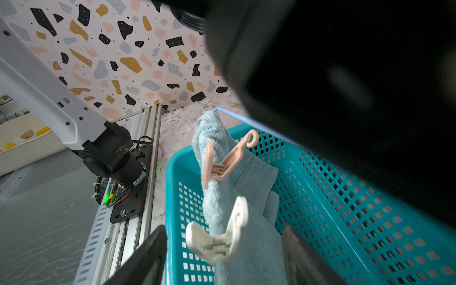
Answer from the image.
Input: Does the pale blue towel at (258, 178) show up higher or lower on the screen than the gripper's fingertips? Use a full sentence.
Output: The pale blue towel at (258, 178) is higher in the photo.
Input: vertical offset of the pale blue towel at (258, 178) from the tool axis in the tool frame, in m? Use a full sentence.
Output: The up/down offset of the pale blue towel at (258, 178) from the tool axis, in gripper coordinates, is 0.107 m down.
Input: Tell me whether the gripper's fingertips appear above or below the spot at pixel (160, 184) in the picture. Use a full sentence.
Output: The gripper's fingertips appear below the spot at pixel (160, 184) in the picture.
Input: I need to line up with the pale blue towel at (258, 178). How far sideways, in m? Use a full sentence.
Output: Measured left/right from the fingertips, the pale blue towel at (258, 178) sits 0.063 m to the right.
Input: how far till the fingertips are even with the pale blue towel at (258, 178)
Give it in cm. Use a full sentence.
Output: The fingertips would come level with the pale blue towel at (258, 178) after a forward move of 18.1 cm.
